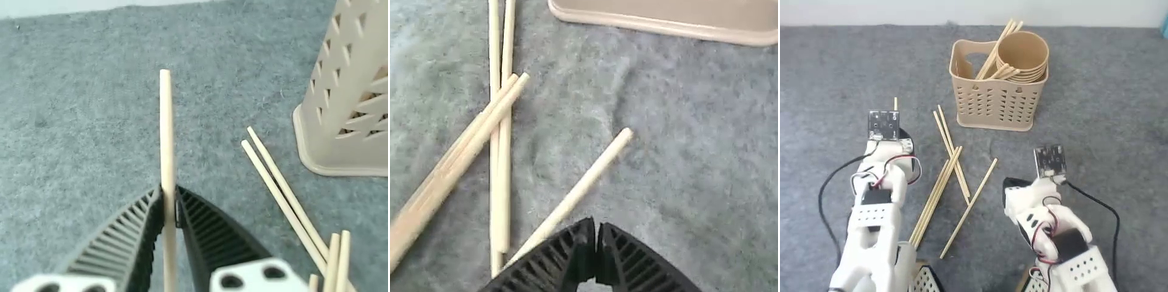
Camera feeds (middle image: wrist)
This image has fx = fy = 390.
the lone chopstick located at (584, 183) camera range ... 191 millimetres
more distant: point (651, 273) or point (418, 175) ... point (418, 175)
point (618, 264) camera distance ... 107 millimetres
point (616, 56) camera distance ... 219 millimetres
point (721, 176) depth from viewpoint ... 174 millimetres
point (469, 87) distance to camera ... 241 millimetres
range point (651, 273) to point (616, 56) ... 142 millimetres
